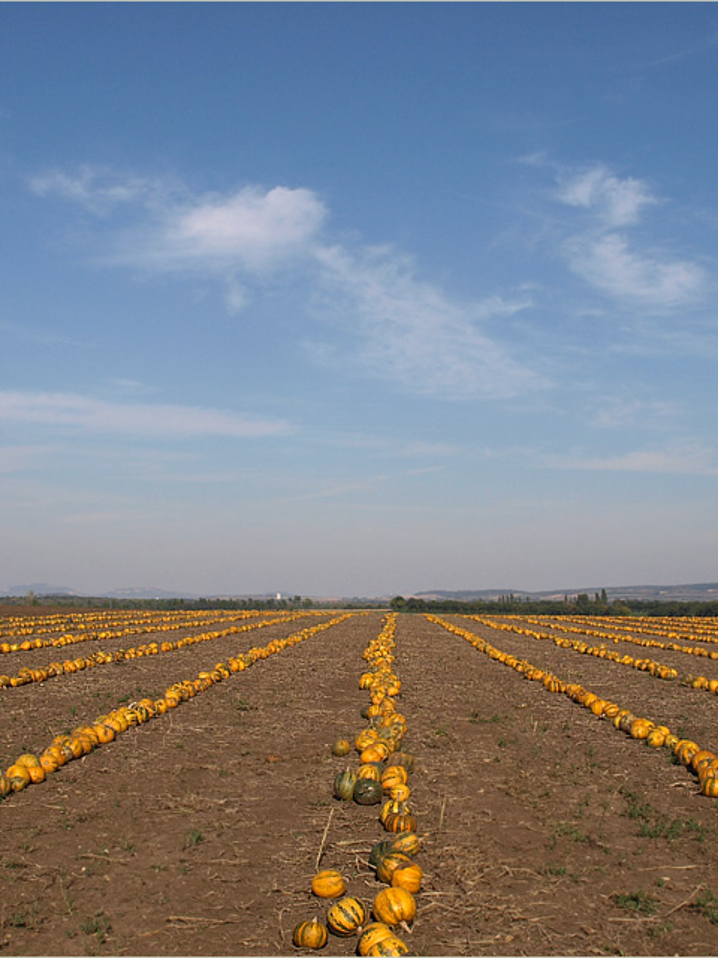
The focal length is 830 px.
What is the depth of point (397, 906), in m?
6.10
